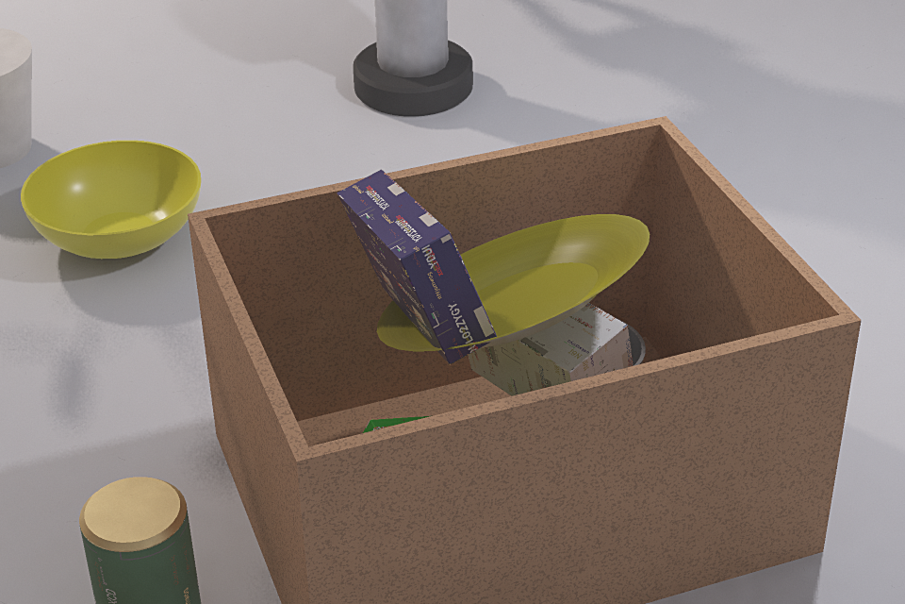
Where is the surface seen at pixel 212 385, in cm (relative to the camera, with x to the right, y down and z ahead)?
(-19.3, 6.7, 132.8)

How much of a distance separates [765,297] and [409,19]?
667 millimetres

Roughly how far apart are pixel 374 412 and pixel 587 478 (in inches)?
12.46

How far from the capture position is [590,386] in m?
1.074

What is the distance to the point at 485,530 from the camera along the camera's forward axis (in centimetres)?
111.3

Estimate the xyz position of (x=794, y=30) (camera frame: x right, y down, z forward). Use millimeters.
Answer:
(404, -320, 1953)

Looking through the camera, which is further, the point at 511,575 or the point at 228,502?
the point at 228,502

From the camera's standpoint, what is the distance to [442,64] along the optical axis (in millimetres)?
1812

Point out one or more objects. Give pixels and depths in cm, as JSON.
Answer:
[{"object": "plate", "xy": [536, 276], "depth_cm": 124.7}, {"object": "box", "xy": [418, 265], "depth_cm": 110.0}]

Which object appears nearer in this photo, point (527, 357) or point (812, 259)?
point (527, 357)

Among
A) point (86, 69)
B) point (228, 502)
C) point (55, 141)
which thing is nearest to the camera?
point (228, 502)

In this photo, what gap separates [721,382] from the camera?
111.3 cm

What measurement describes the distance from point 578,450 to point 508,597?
131mm

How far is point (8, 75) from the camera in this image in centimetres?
166.3

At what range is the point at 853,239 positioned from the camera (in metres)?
1.598

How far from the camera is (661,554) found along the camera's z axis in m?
1.192

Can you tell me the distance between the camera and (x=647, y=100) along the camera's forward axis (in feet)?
5.981

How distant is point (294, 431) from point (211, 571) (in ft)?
0.836
